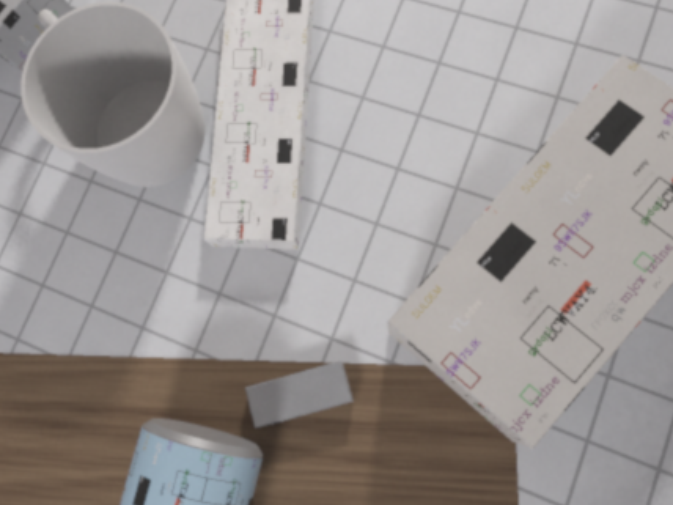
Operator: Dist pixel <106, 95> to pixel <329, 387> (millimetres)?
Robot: 262
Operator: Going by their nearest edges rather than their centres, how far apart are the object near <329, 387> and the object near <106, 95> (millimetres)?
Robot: 152
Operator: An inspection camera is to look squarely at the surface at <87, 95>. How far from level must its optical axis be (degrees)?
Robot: 7
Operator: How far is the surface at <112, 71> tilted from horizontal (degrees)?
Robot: 83
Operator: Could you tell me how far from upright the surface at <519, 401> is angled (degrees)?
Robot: 90
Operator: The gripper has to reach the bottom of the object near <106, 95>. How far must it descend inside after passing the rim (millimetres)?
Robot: 89
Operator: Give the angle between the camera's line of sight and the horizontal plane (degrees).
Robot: 78
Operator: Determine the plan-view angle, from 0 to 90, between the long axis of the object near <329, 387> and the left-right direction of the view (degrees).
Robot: 16
